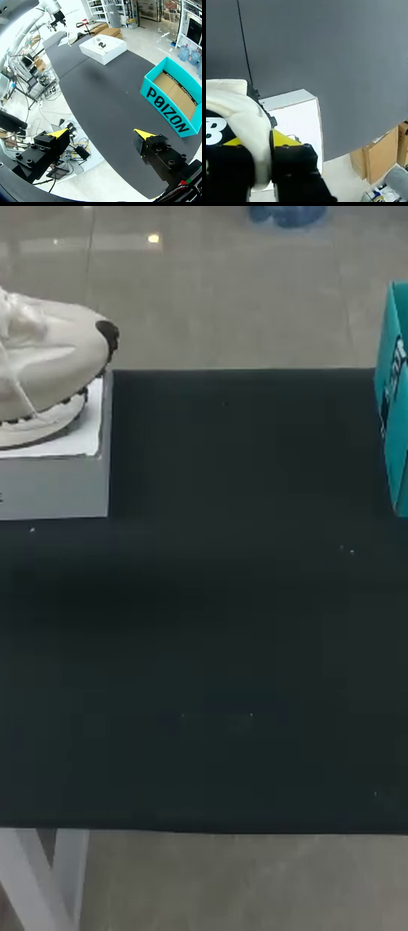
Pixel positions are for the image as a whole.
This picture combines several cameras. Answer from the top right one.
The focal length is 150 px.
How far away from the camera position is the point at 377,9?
1.687ft

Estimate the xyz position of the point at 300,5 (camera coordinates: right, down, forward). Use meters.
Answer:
(-0.004, -0.293, 0.405)

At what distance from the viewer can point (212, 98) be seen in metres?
0.083

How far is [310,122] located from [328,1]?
39.5 cm

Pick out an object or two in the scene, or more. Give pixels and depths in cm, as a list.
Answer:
- white shoebox (295, 117): 38.7 cm

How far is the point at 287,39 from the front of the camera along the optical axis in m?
0.421

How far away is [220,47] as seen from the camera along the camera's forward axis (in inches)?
14.09

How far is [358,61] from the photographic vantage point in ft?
1.743

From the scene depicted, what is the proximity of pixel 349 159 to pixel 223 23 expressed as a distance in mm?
1976

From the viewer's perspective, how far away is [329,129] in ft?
1.860

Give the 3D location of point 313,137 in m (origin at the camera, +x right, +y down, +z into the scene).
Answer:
(0.021, 0.103, 0.428)

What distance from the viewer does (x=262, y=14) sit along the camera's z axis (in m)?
0.374

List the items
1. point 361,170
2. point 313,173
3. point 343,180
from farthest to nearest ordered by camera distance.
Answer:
point 343,180 → point 361,170 → point 313,173

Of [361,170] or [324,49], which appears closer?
[324,49]

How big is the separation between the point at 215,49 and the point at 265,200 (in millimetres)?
1959

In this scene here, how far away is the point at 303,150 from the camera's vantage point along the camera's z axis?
0.087 m

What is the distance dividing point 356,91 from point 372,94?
3.71 inches

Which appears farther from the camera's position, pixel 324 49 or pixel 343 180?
pixel 343 180
